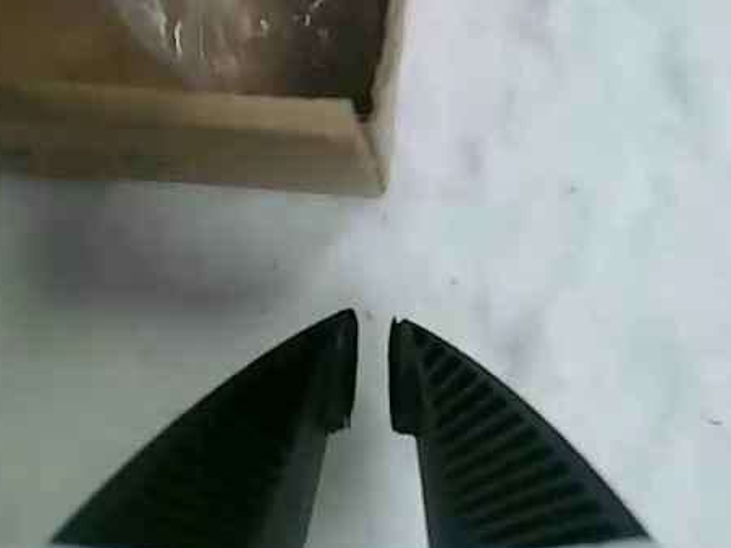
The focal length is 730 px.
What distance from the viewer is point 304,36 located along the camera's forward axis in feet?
0.52

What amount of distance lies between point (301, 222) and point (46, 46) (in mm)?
71

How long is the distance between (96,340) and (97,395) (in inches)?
0.46

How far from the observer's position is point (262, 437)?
0.353 ft

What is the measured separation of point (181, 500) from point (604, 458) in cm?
9.1

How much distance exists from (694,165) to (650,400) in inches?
2.01

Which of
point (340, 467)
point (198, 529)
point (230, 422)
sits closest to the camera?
point (198, 529)

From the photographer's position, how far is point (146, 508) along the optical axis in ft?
0.30

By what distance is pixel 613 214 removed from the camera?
0.15 metres

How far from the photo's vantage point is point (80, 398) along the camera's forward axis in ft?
0.53

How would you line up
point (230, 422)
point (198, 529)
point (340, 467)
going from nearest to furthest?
point (198, 529), point (230, 422), point (340, 467)

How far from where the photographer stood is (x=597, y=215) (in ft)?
0.51

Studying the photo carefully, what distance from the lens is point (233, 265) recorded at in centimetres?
16.1

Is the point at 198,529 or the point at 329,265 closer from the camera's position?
the point at 198,529

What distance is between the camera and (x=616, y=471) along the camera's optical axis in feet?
0.49

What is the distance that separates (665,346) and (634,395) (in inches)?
0.48

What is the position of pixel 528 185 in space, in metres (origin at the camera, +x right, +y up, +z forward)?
(0.035, 0.019, 0.156)

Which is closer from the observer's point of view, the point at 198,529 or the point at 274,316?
the point at 198,529

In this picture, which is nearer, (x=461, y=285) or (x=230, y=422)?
(x=230, y=422)

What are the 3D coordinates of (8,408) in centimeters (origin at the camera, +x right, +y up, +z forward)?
(-7.7, -2.9, 16.3)

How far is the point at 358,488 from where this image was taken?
0.503 ft

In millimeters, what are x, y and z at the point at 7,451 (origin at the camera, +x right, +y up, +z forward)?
(-76, -38, 162)

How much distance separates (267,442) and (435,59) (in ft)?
0.31
